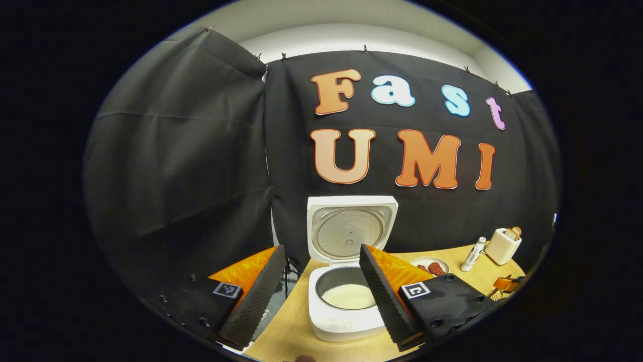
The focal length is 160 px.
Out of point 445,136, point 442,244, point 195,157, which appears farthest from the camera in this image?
point 442,244

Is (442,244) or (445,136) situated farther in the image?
(442,244)

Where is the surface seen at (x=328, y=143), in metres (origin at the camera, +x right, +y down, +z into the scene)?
(0.033, -0.234, 0.818)

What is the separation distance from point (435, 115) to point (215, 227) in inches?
47.80

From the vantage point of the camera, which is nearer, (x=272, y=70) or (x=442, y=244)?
(x=442, y=244)

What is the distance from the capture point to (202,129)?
0.469m

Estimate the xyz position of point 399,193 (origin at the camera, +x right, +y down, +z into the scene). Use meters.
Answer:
(0.385, 0.065, 0.734)

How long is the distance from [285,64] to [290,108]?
0.456 meters

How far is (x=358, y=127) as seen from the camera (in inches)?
29.53

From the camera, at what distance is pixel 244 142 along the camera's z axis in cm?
73.7

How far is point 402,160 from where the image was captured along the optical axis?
0.707 meters

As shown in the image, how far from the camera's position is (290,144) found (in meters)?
0.903

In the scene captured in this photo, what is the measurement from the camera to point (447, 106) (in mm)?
581

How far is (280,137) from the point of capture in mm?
900

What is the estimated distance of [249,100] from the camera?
73.8 cm

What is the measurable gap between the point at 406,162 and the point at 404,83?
510mm

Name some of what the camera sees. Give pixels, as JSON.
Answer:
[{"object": "cooker", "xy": [346, 311]}]

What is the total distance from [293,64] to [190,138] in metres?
0.885
